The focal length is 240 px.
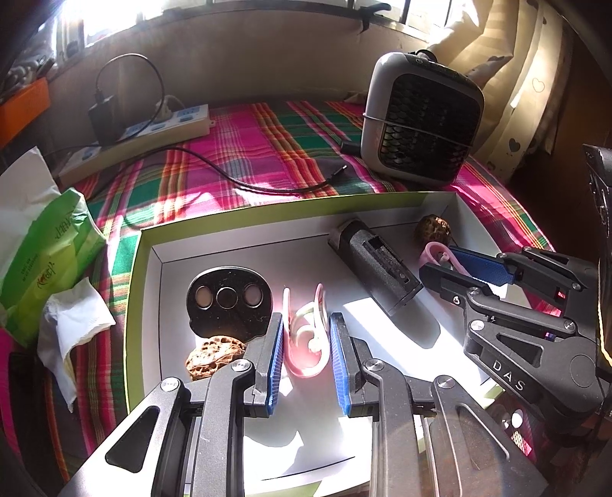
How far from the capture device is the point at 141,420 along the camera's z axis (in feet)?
0.15

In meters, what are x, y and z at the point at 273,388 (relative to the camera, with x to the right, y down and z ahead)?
(-0.011, 0.046, 0.074)

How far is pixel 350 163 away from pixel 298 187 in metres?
0.07

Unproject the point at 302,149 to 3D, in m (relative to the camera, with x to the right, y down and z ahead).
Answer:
(-0.003, -0.125, 0.246)

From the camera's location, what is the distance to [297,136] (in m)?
0.27

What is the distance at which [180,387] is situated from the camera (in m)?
0.06

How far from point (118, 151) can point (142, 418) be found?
0.32m

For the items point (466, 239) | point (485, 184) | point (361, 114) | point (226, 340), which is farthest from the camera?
point (361, 114)

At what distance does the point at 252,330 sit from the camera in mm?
114

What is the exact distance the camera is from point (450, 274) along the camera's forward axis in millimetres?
124

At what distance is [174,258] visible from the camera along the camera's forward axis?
142 millimetres

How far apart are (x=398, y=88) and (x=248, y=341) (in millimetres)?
216

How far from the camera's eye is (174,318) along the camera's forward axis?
12.1 cm

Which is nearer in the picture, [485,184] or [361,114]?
[485,184]

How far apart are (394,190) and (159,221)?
0.699ft

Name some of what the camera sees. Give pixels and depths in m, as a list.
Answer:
- shallow green-edged box [132, 306]: 0.092 m
- pink U-shaped clip [306, 340]: 0.113 m
- black rectangular block [377, 269]: 0.132 m
- power strip [152, 133]: 0.223 m
- small grey fan [422, 118]: 0.163 m
- walnut [214, 357]: 0.092 m

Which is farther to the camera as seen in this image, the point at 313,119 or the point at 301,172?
the point at 313,119

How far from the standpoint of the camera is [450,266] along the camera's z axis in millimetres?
145
